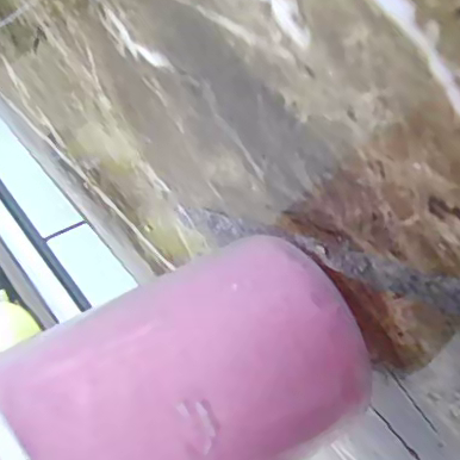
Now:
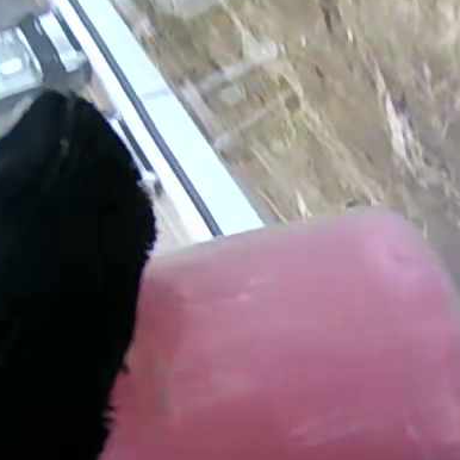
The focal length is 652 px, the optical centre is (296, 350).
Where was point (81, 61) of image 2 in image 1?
out of view
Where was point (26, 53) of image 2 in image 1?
out of view
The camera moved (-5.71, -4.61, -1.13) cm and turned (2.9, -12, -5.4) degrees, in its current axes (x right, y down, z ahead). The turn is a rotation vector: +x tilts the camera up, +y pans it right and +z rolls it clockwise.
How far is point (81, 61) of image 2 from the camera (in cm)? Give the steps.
In image 1: out of view, so can't triangulate
Estimated depth ≈ 59.8 cm
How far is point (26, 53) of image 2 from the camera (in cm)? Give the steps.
In image 1: out of view, so can't triangulate
Estimated depth ≈ 59.9 cm
